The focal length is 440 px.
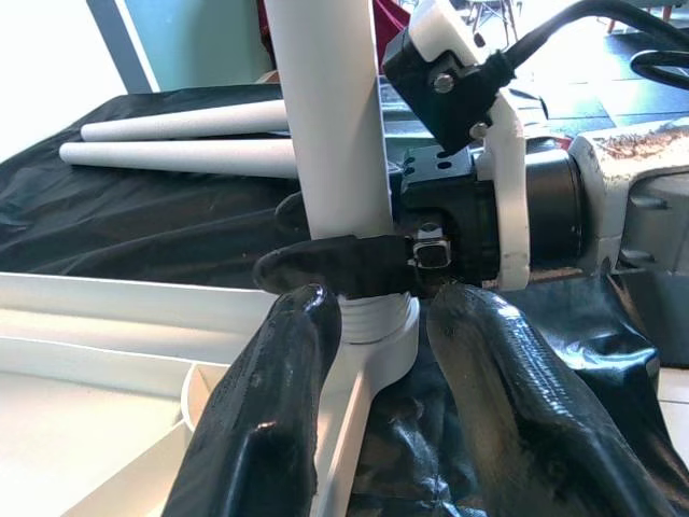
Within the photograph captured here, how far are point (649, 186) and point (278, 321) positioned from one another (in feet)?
0.452

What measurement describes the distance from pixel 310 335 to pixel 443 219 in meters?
0.095

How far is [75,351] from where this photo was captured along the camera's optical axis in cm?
21.9

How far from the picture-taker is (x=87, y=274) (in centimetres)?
31.4

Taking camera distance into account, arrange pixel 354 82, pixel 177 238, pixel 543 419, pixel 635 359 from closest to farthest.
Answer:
pixel 543 419, pixel 354 82, pixel 635 359, pixel 177 238

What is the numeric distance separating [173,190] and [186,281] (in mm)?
147

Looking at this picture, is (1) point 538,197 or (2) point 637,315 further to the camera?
(2) point 637,315

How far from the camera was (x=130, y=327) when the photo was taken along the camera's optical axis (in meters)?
0.260

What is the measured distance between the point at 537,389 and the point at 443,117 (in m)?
0.109

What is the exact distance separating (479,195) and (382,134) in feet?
0.138

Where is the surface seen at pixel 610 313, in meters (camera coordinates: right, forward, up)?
(0.143, 0.237, -0.031)

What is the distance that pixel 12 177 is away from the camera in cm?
47.6

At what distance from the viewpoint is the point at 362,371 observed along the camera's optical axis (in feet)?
0.635

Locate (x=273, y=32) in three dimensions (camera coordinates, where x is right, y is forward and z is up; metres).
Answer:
(-0.025, 0.145, 0.075)

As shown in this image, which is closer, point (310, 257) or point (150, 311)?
point (310, 257)

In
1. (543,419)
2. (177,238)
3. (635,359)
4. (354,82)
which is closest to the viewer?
(543,419)

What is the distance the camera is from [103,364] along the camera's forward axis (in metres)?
0.217

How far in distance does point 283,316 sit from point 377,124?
0.099m

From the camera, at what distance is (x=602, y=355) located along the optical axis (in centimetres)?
21.4

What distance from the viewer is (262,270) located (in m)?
0.176

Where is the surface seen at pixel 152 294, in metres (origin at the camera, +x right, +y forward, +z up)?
(-0.113, 0.252, -0.021)

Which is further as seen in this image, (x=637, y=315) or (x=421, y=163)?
(x=637, y=315)

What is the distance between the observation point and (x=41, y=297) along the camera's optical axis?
0.910 ft
